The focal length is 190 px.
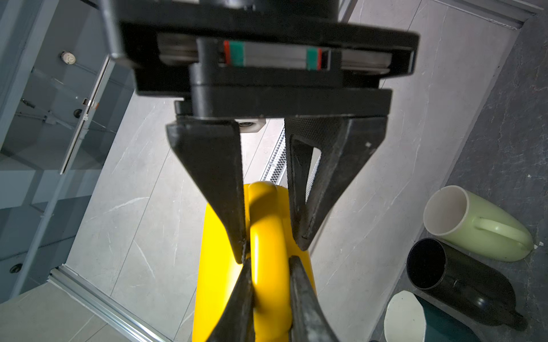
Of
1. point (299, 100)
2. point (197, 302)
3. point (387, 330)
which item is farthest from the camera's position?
point (387, 330)

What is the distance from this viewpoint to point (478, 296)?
23.9 cm

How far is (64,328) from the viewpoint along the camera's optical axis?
1.785ft

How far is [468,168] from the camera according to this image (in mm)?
427

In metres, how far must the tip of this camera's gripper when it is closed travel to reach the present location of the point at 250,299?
0.03

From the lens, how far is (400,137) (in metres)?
0.53

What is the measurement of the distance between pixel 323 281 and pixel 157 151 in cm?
62.5

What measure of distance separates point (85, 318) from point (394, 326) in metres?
0.84

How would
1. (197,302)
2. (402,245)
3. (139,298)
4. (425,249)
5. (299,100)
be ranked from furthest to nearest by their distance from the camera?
1. (139,298)
2. (402,245)
3. (425,249)
4. (197,302)
5. (299,100)

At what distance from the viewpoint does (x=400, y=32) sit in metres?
0.07

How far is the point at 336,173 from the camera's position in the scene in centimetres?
8.0

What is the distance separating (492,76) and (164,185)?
37.98 inches

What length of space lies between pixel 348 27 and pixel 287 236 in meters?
0.10

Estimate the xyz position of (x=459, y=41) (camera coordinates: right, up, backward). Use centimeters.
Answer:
(49.8, 30.1, -51.1)

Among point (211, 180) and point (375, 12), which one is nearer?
point (211, 180)

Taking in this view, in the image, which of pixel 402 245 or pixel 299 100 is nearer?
pixel 299 100

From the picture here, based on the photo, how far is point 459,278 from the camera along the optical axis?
0.865 ft

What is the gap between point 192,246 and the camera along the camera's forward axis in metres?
0.60

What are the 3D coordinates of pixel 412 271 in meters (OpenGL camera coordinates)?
(0.241, -0.178, -0.333)

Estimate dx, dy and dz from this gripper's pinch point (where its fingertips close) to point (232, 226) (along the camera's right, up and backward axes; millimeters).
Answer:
(-17, 26, 14)

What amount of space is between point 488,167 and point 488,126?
0.10 meters

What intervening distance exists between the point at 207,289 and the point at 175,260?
60.7 centimetres

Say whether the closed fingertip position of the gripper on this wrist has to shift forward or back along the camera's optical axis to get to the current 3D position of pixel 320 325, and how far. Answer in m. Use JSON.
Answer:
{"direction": "back", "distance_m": 0.043}

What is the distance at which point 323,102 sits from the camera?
6.3 centimetres

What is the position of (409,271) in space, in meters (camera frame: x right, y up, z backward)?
(0.235, -0.178, -0.333)

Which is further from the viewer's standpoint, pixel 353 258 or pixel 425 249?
pixel 353 258

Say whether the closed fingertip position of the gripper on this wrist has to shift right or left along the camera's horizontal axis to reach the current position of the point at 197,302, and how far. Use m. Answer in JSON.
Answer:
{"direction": "left", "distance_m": 0.045}
